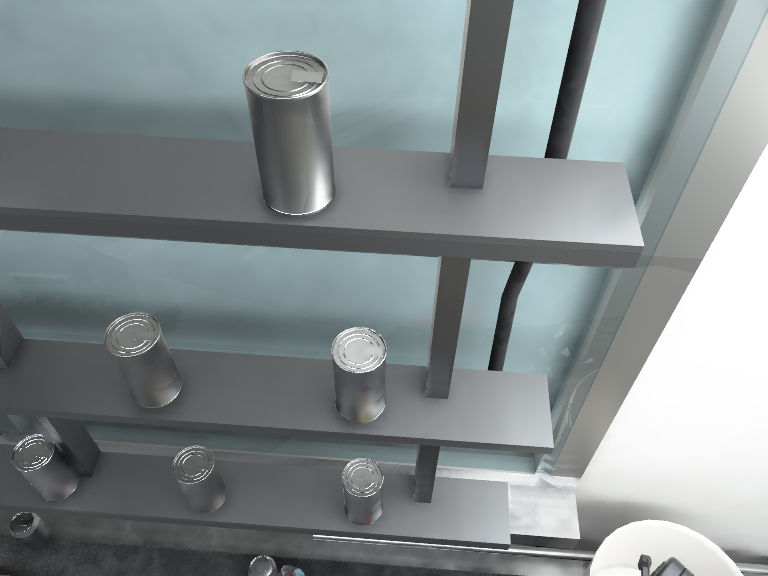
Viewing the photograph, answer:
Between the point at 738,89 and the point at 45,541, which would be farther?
the point at 45,541

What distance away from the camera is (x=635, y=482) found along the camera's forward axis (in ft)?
5.025

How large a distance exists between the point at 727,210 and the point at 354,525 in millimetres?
753

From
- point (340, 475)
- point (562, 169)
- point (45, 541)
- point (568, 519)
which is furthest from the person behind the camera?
point (45, 541)

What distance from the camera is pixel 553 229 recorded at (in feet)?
1.892

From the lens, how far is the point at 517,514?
57.21 inches

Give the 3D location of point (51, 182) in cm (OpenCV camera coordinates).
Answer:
(-30.2, -9.6, 60.8)

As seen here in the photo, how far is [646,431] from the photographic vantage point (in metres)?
1.352

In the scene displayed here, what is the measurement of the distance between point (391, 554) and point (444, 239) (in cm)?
136.4

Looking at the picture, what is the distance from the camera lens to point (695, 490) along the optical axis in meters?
1.540

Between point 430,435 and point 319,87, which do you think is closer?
point 319,87

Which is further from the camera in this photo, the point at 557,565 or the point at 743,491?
the point at 557,565

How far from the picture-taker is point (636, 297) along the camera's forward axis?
980 millimetres

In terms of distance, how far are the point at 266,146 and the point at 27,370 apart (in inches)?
23.39

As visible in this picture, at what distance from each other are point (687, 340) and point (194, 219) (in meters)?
0.869

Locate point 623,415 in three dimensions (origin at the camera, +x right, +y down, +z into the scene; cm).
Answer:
(46.9, 25.0, 131.2)

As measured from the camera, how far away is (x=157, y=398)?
85.0 cm

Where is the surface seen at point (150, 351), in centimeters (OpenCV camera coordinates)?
(-27.4, 7.5, 78.5)

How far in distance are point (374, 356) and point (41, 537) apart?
1.336m

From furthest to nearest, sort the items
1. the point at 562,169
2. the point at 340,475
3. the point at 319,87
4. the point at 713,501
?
the point at 713,501, the point at 340,475, the point at 562,169, the point at 319,87

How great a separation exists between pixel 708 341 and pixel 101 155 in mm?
962

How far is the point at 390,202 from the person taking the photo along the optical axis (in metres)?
0.596

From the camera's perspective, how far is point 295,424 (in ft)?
2.839
